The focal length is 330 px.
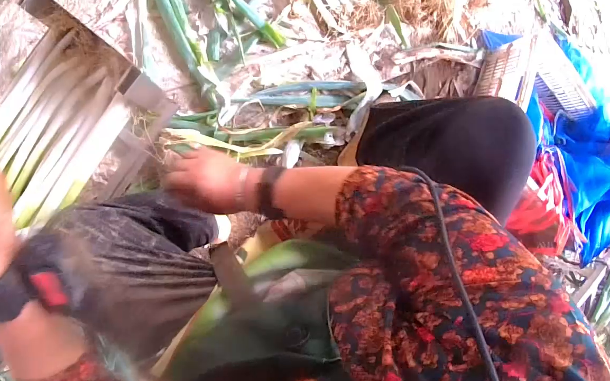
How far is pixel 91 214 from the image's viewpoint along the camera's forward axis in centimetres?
29.6

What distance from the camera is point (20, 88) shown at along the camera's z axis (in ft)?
1.229

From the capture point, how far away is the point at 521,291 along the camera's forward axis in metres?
0.154

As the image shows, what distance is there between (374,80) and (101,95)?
58.2 cm

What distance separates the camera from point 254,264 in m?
0.366

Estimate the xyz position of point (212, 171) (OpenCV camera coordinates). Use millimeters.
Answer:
(-118, -24, 404)

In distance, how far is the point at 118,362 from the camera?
26.5cm

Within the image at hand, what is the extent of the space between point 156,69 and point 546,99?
1.099 m

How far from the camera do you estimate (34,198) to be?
393mm

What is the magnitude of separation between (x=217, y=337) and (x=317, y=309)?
0.096 meters

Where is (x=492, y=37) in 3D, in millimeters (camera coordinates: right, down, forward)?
(599, -474, 815)

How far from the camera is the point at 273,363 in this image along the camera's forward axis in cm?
23.1

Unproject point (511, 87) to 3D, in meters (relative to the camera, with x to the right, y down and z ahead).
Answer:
(0.518, -0.250, 0.661)

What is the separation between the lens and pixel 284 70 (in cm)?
70.9

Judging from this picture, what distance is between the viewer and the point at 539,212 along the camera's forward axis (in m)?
0.632

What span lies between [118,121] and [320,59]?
1.564 ft
